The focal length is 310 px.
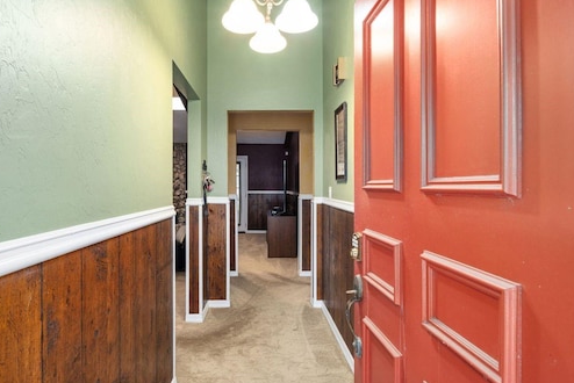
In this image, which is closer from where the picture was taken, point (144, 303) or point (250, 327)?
point (144, 303)

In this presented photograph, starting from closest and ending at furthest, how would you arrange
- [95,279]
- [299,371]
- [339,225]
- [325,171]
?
[95,279] < [299,371] < [339,225] < [325,171]

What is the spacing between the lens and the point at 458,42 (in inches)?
25.6

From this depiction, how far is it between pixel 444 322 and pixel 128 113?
1250 mm

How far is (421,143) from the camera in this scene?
29.3 inches

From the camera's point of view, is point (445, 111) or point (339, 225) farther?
point (339, 225)

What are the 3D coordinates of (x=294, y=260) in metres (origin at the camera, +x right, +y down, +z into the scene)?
(0.10, 1.15, 5.22)

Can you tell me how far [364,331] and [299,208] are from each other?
3.41 metres

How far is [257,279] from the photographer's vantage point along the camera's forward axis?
4114 millimetres

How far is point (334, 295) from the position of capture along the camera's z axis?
2.67 m

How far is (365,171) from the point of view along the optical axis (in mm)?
1067

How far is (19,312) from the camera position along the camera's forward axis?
0.64 m

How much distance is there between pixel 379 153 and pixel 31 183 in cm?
92

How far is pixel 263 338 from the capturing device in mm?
2501

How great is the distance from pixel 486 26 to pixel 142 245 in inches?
53.6

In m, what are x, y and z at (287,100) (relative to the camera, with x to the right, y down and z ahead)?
(-0.01, -0.90, 3.11)

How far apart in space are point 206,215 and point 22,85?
2379 mm

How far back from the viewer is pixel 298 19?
1.85 m

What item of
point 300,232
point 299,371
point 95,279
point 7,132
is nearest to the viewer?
point 7,132

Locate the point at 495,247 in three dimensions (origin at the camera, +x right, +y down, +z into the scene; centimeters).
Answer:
(34, 9, 55)

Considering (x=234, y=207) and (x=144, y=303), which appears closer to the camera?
(x=144, y=303)

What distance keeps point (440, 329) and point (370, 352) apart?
1.42 feet

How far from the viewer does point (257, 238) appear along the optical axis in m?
7.52
